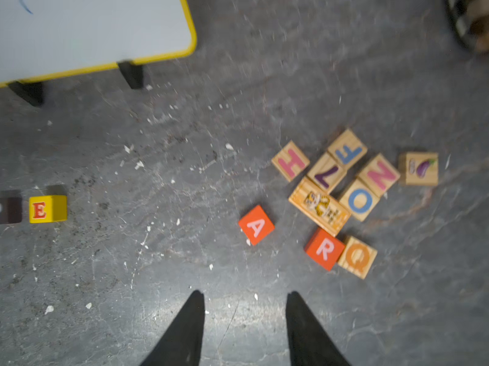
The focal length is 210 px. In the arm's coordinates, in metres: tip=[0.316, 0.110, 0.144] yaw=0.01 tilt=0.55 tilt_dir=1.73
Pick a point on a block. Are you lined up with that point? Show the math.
Block: pixel (255, 225)
Going straight down, the gripper lands at: (259, 243)
Gap right in the picture ≈ -0.004 m
Gap up in the picture ≈ 0.018 m
Picture right, in the arm's axes = (cos(yaw), sin(yaw)) = (cos(0.01), sin(0.01)) = (1.000, 0.010)
Picture up, in the arm's axes = (-sin(yaw), cos(yaw)) = (-0.010, 1.000)
Move = gap right × picture right + gap up × picture up = -0.004 × (1.000, 0.010) + 0.018 × (-0.010, 1.000) = (-0.004, 0.018) m
Goal = tip + move = (0.316, 0.110) + (-0.004, 0.018) = (0.312, 0.128) m
Distance to move = √((-0.004)² + 0.018²) = 0.018 m
Lined up (within 0.02 m)? 0.018 < 0.02, so yes
